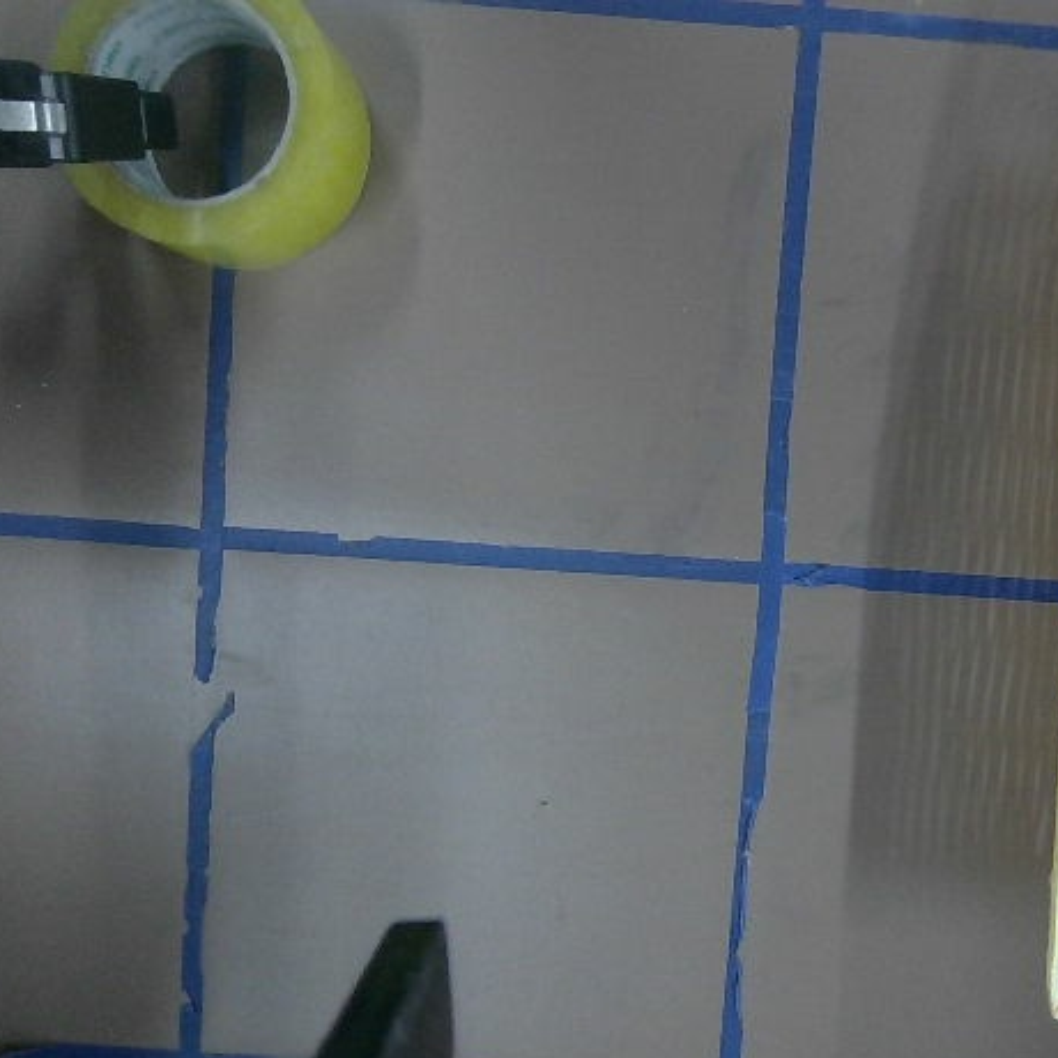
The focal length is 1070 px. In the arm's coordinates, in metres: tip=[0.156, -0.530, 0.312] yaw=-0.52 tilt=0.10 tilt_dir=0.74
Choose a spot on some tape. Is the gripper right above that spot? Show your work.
Tape: pixel (293, 205)
Spot straight below the gripper: (700, 683)
Gap right in the image ≈ -0.159 m
Gap up in the image ≈ 0.201 m
Image right, in the arm's axes = (cos(yaw), sin(yaw)) = (cos(-0.52), sin(-0.52)) = (0.868, -0.497)
Image up, in the arm's axes = (-sin(yaw), cos(yaw)) = (0.497, 0.868)
Move = gap right × image right + gap up × image up = -0.159 × (0.868, -0.497) + 0.201 × (0.497, 0.868) = (-0.038, 0.253) m
Target = tip + move = (0.156, -0.530) + (-0.038, 0.253) = (0.118, -0.277) m
Distance to move = √((-0.038)² + 0.253²) = 0.256 m
Lined up (within 0.02 m)? 0.256 ≥ 0.02, so no
